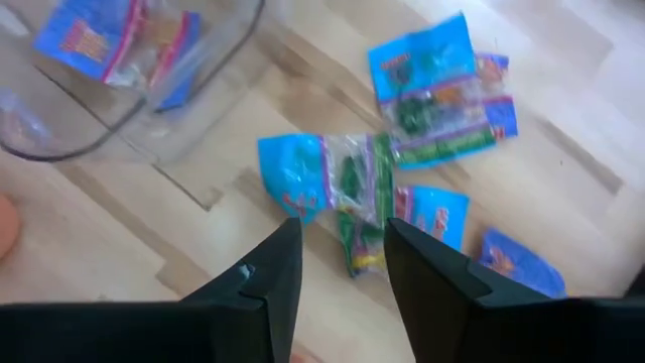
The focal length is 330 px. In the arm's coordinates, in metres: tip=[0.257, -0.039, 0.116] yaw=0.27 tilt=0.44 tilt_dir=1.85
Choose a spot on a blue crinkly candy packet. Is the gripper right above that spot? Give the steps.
Blue crinkly candy packet: at (507, 256)
Spot straight below the gripper: (335, 220)
Offset right in the image: about 0.125 m
Offset up in the image: about -0.026 m
Image right, in the arm's axes = (cos(yaw), sin(yaw)) = (cos(0.27), sin(0.27)) = (0.964, 0.267)
Image up, in the arm's axes = (-sin(yaw), cos(yaw)) = (-0.267, 0.964)
Move = offset right * image right + offset up * image up = 0.125 * (0.964, 0.267) + (-0.026) * (-0.267, 0.964) = (0.127, 0.008) m
New position = tip + move = (0.257, -0.039) + (0.127, 0.008) = (0.384, -0.031) m
Length of the move = sqrt(0.127^2 + 0.008^2) = 0.127 m
Lined up (within 0.02 m)? 0.127 >= 0.02, so no
